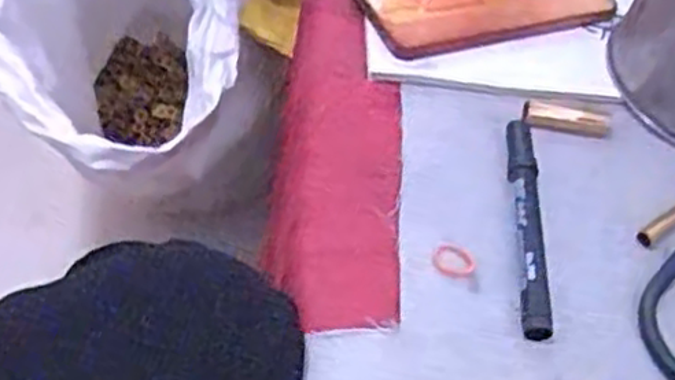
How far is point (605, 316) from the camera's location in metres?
0.42

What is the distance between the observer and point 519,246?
1.410ft

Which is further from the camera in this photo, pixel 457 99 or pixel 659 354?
pixel 457 99

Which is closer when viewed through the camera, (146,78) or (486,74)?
(486,74)

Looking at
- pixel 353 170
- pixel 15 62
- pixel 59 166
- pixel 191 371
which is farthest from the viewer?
pixel 59 166

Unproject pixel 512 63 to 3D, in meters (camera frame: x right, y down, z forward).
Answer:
(0.103, -0.074, 0.518)

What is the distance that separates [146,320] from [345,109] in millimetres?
176

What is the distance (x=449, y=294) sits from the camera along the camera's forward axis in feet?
1.35

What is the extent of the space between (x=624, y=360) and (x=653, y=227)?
88mm

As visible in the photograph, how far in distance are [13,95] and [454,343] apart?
42.8 cm

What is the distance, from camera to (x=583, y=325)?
1.361ft

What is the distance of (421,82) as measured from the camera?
0.50m

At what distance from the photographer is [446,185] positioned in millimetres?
453

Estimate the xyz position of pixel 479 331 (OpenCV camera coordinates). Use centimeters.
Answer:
(6.6, 6.5, 40.0)

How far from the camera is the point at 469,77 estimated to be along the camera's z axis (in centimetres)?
51.1

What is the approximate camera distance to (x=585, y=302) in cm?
42.5

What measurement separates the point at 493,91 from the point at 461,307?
0.15 meters

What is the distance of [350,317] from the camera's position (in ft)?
1.30

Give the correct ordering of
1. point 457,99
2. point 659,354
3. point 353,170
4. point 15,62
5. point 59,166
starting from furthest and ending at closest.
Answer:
point 59,166 > point 15,62 > point 457,99 > point 353,170 > point 659,354

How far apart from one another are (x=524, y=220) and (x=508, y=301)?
4.8cm

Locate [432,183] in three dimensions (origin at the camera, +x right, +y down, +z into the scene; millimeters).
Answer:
(50, -3, 454)

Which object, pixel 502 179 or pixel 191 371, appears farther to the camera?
pixel 502 179

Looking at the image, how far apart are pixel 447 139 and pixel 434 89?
39mm
